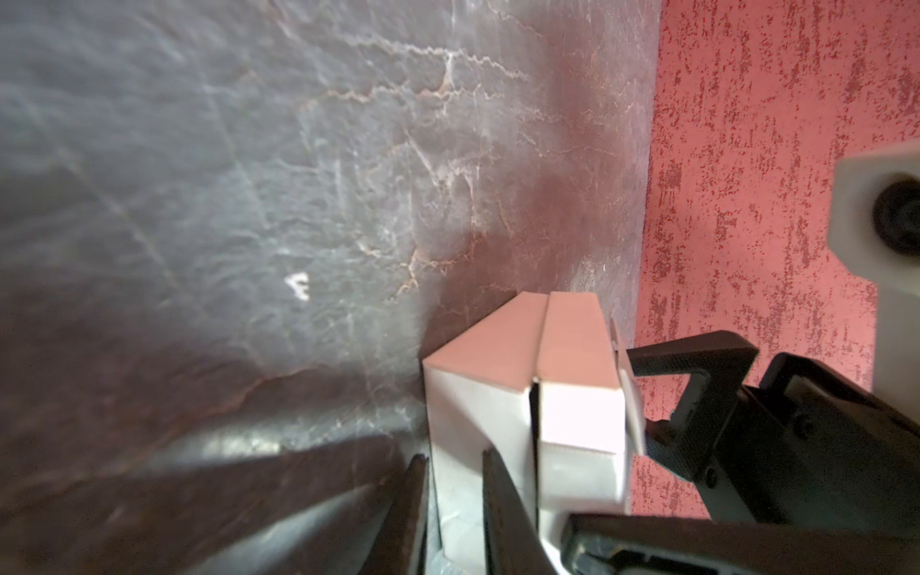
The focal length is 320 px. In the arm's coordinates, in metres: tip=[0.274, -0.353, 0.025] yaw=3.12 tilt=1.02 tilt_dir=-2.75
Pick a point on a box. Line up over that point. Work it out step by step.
Box: pixel (477, 363)
Spot straight below the gripper: (457, 468)
Gap right in the image ≈ 0.005 m
Gap up in the image ≈ 0.029 m
Image right, in the arm's axes = (cos(yaw), sin(yaw)) = (cos(3.12), sin(3.12)) = (-1.000, 0.022)
Image up, in the arm's axes = (-sin(yaw), cos(yaw)) = (-0.022, -1.000)
Move = gap right × image right + gap up × image up = 0.005 × (-1.000, 0.022) + 0.029 × (-0.022, -1.000) = (-0.006, -0.029) m
New position = tip + move = (0.274, -0.353) + (-0.006, -0.029) = (0.268, -0.382) m
Length of the move = √((-0.006)² + (-0.029)²) = 0.030 m
Lined up to begin with (within 0.02 m)? 0.030 ≥ 0.02, so no
